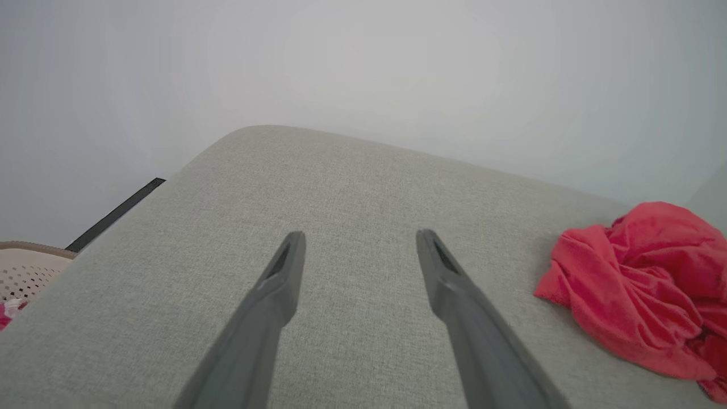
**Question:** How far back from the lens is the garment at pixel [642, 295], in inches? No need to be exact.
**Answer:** 8 in

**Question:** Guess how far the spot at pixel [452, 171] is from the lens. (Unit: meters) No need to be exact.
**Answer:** 0.42 m

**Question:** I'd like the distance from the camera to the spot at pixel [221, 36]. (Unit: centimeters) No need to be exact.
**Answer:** 55 cm

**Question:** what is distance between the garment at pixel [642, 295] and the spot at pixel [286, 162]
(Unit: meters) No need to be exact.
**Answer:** 0.39 m

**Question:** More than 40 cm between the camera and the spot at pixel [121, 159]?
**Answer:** yes

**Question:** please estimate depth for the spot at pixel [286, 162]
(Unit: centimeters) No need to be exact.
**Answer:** 38 cm

